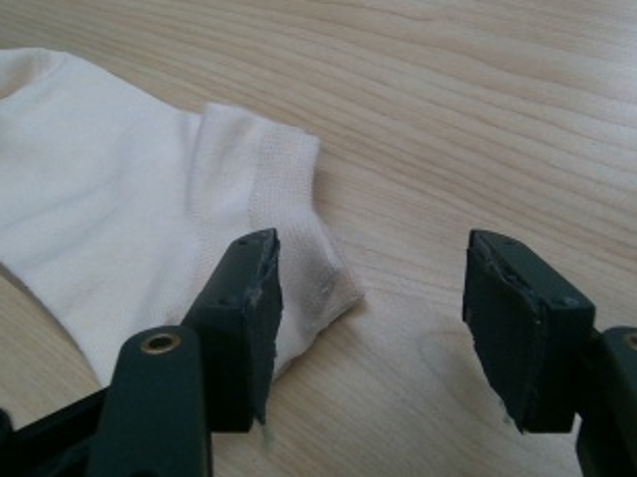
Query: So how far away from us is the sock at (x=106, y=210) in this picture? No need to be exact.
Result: 15 centimetres
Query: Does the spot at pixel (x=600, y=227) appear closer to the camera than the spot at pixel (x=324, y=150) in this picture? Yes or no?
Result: Yes
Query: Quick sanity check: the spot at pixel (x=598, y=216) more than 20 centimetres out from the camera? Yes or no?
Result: No
